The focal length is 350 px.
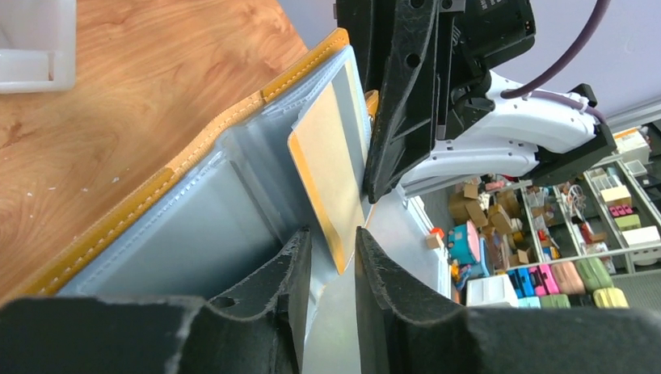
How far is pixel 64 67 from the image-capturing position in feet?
0.834

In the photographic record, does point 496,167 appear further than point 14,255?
Yes

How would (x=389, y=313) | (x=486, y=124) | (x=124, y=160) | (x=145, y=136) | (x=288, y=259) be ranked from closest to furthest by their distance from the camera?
(x=389, y=313) < (x=288, y=259) < (x=124, y=160) < (x=145, y=136) < (x=486, y=124)

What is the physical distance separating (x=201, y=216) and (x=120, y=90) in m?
0.291

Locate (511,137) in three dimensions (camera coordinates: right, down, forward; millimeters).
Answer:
(225, -61, 427)

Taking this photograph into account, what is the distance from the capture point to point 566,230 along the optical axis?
4079 millimetres

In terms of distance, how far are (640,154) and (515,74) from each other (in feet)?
16.211

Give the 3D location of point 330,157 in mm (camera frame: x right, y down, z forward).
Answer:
(0, -12, 140)

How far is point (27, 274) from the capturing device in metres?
0.233

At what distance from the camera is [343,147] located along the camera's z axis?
15.1 cm

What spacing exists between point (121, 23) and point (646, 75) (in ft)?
2.625

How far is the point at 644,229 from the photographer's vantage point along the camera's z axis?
140.32 inches

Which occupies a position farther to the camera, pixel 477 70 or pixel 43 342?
pixel 477 70

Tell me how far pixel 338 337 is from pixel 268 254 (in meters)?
0.388

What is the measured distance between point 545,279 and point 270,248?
4522 millimetres

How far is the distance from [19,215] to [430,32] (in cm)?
29.1

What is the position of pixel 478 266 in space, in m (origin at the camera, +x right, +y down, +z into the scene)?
(1.606, 0.858, 3.725)

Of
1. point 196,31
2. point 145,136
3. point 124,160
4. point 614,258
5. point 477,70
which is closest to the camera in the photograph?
point 477,70

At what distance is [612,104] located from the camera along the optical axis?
643 millimetres

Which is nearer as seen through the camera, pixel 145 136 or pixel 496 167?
pixel 145 136

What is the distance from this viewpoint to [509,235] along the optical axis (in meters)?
4.166

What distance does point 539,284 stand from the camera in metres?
3.812

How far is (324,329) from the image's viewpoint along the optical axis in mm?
458
